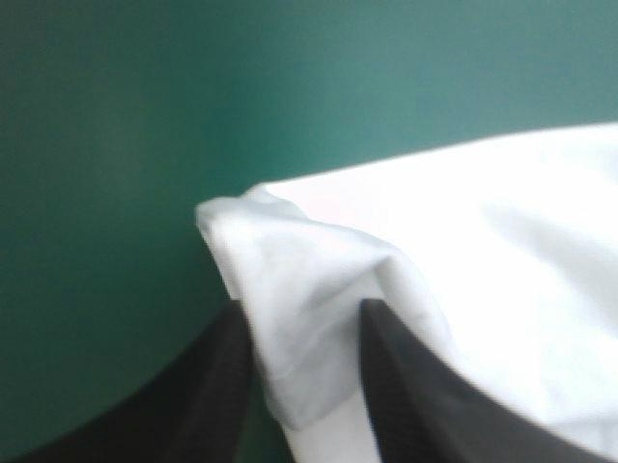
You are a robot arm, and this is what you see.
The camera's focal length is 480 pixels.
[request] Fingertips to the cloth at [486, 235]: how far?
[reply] About 79 mm from the cloth at [486, 235].
